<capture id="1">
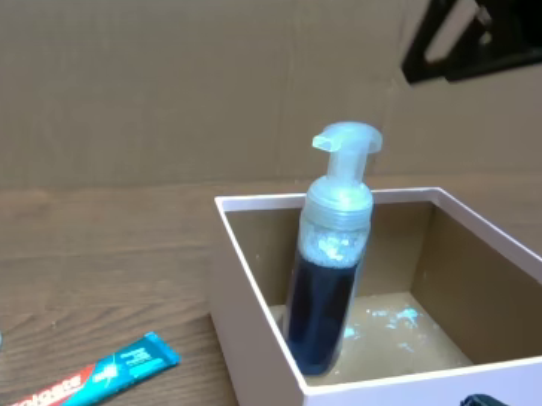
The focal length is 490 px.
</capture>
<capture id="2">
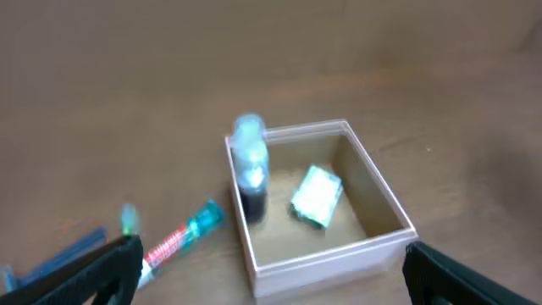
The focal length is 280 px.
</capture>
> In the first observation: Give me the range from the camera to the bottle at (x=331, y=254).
0.291 m
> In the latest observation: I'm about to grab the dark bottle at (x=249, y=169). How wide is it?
0.040 m
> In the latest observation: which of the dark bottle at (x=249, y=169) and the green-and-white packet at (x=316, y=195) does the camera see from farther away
the green-and-white packet
